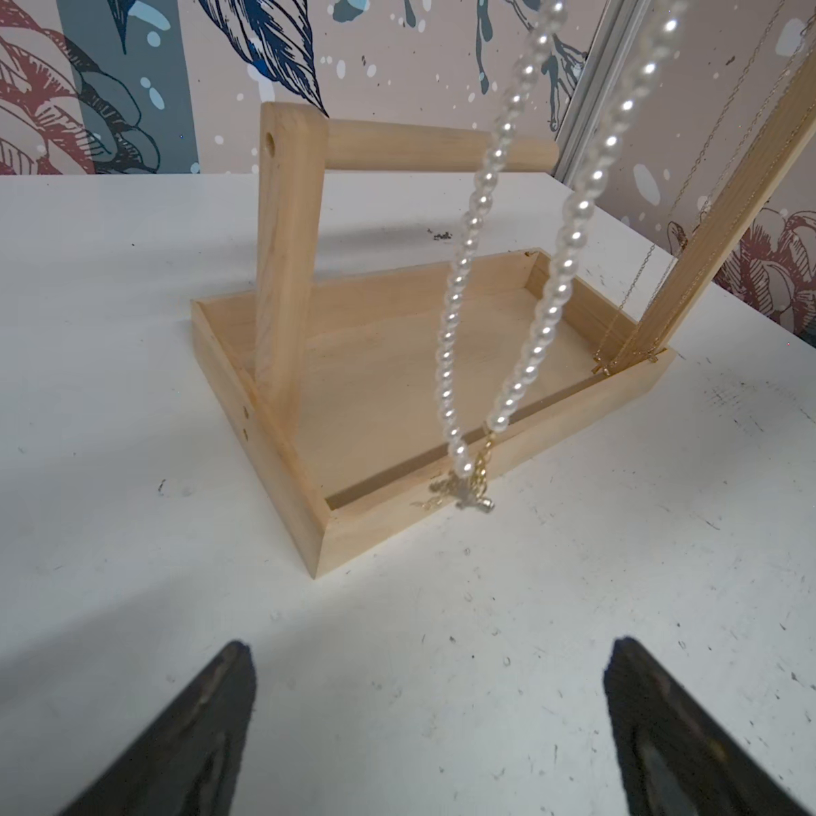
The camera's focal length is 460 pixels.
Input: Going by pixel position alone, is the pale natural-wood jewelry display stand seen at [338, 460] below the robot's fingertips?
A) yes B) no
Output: B) no
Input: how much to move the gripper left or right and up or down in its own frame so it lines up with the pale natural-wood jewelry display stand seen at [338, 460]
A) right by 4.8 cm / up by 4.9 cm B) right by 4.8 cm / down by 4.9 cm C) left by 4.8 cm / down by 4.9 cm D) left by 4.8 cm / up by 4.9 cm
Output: C) left by 4.8 cm / down by 4.9 cm
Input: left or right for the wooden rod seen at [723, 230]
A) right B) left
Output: A) right
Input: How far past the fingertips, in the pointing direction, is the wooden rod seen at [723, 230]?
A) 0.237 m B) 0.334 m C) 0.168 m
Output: A) 0.237 m
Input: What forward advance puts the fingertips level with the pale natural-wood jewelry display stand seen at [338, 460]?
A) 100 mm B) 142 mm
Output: B) 142 mm
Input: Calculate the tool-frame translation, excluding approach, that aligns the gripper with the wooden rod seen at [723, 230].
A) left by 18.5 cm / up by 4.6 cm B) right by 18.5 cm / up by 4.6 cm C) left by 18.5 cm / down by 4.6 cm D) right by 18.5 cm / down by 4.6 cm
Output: B) right by 18.5 cm / up by 4.6 cm
